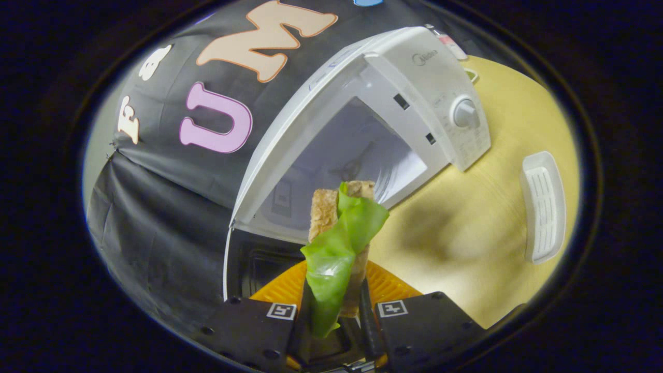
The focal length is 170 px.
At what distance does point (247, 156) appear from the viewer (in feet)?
1.911

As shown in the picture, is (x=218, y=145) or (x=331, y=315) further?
(x=218, y=145)

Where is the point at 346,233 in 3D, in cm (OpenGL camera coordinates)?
(0.8, -2.6, -8.6)

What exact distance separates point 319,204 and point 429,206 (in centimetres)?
23.6

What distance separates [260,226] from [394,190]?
256mm

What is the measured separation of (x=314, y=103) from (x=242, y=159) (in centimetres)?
56.7

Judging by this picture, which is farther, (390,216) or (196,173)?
(196,173)

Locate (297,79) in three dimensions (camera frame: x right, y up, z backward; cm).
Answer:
(-10.3, 38.2, -38.4)

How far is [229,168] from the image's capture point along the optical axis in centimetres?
61.1

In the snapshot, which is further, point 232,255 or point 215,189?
point 215,189

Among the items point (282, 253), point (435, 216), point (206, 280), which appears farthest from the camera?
point (206, 280)

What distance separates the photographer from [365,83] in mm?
126

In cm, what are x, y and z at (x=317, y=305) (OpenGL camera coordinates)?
(-0.8, -7.8, -7.7)

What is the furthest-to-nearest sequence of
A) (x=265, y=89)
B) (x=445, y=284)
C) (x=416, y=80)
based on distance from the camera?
(x=265, y=89) → (x=445, y=284) → (x=416, y=80)

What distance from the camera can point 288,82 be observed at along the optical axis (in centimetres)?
38.8

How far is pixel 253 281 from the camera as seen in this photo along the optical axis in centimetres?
21.3

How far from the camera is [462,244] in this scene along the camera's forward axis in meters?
0.183

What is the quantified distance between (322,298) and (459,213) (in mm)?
250

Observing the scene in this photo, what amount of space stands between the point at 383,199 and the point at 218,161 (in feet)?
2.133

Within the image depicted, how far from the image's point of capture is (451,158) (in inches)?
8.01

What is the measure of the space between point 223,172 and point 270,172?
0.584 meters

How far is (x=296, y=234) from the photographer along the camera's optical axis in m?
0.336

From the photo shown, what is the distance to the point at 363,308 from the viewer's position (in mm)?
65
